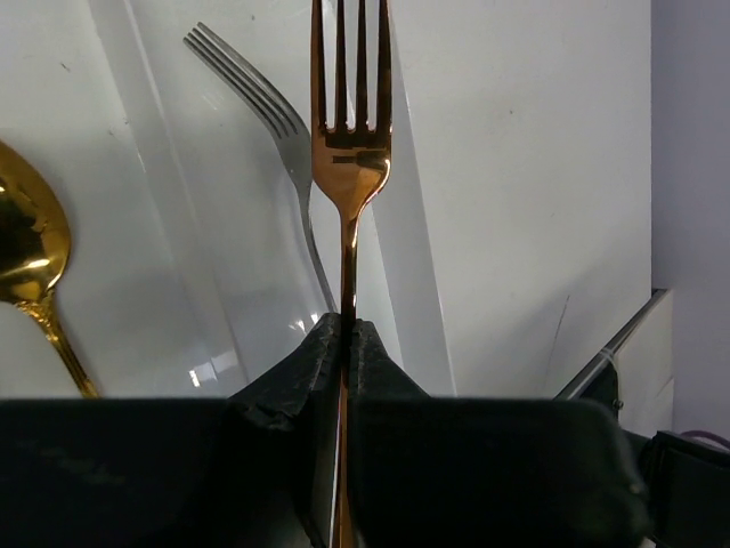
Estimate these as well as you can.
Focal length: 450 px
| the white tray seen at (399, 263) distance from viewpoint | 0.233 m |
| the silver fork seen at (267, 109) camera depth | 0.187 m |
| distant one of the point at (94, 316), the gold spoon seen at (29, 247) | the point at (94, 316) |
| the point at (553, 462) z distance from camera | 0.031 m |
